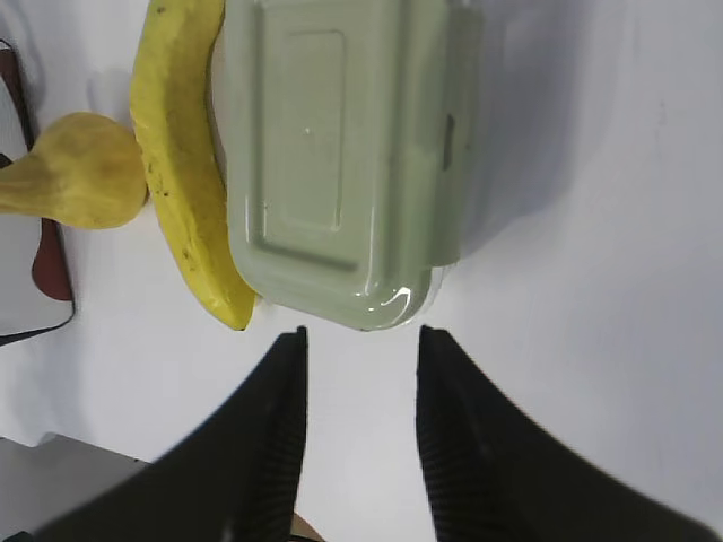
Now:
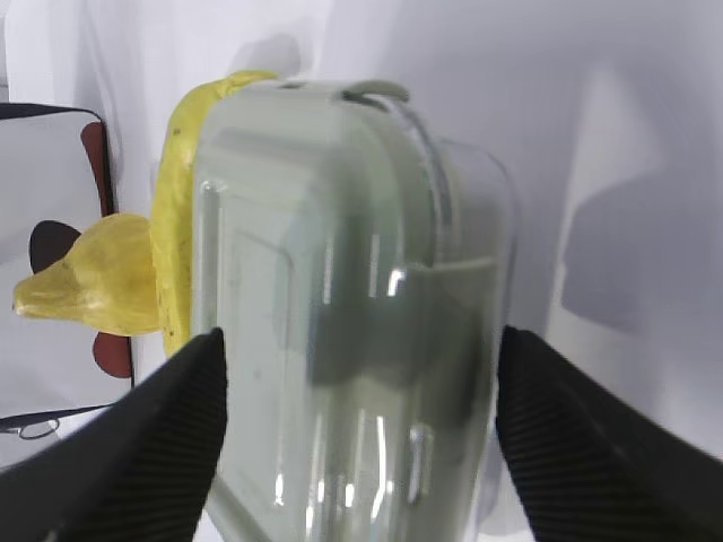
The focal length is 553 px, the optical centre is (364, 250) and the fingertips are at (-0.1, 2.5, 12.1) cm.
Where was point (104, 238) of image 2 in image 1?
[72, 130]
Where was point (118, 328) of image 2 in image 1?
[89, 217]
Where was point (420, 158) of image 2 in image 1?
out of view
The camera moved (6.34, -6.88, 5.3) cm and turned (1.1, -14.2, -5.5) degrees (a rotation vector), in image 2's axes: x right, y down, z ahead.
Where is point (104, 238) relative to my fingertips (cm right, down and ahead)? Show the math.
In image 1: (72, 130)
Lens distortion: small
Corrected for the turn = (72, 130) rotated by (-1.1, 14.2, 5.5) degrees = (241, 132)
Shift in x = 241 - 104 = 137 px
Pixels from centre = 241 - 364 = -123 px
Depth = (focal length · move right - pixels from centre · move ahead) / shift = (553 · 6.34 - (-123) · 5.3) / 137 = (3506.02 - (-651.9)) / 137 = 4157.92 / 137 = 30.3 cm
Right of the camera ≈ -14.1 cm
Down from the camera ≈ -0.6 cm
Offset = (right, down, depth) - fingertips = (-14.1, -0.6, 30.3) - (-0.1, 2.5, 12.1) = (-14.0, -3.1, 18.2) cm
Between the fingers? no
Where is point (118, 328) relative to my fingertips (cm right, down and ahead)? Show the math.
In image 1: (89, 217)
Lens distortion: small
Corrected for the turn = (89, 217) rotated by (-1.1, 14.2, 5.5) degrees = (248, 212)
Shift in x = 248 - 118 = 130 px
Pixels from centre = 248 - 364 = -116 px
Depth = (focal length · move right - pixels from centre · move ahead) / shift = (553 · 6.34 - (-116) · 5.3) / 130 = (3506.02 - (-614.8)) / 130 = 4120.82 / 130 = 31.7 cm
Right of the camera = (x - centre x) · depth / focal length = (118 - 364) · 31.7 / 553 = -14.1 cm
Down from the camera = (y - centre y) · depth / focal length = (328 - 250) · 31.7 / 553 = 4.5 cm
Offset = (right, down, depth) - fingertips = (-14.1, 4.5, 31.7) - (-0.1, 2.5, 12.1) = (-14.0, 2.0, 19.6) cm
Between the fingers? no
